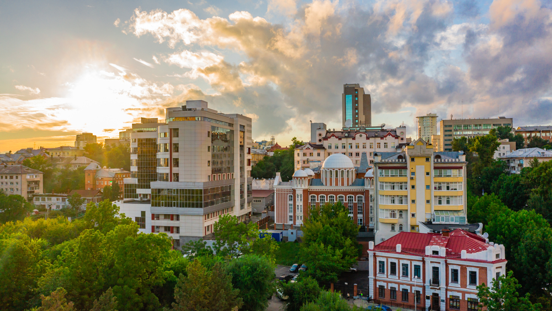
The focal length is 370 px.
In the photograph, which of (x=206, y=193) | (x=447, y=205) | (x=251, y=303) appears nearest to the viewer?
(x=251, y=303)

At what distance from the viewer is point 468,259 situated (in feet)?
123

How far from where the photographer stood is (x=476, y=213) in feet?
196

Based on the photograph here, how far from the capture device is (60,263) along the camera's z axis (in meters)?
41.2

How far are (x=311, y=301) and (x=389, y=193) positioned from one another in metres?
25.1

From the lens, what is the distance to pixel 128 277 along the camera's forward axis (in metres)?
33.8

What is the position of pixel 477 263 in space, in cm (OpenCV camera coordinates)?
(2015, 1072, 3700)

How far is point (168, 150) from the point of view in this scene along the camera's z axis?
6569cm

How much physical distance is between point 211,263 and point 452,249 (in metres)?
25.8

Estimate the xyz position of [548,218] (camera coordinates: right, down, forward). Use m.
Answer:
(44.65, 10.36, 60.72)

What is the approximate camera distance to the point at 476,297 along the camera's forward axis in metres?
37.3

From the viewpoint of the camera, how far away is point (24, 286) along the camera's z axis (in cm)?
3625

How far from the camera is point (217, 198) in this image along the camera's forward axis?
69062mm

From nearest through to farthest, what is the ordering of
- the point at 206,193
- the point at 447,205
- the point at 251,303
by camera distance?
the point at 251,303, the point at 447,205, the point at 206,193

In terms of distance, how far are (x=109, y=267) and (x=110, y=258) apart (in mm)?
838

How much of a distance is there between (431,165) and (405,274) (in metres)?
17.7

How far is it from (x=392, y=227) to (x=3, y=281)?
46512mm

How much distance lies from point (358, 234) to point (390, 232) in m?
12.3

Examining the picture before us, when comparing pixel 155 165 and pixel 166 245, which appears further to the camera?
pixel 155 165

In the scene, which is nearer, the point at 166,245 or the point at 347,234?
the point at 166,245

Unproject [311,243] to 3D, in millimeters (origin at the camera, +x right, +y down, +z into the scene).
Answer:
(4724, 11683, 49156)

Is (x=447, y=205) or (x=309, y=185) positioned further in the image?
(x=309, y=185)

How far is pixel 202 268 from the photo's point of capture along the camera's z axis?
31484mm
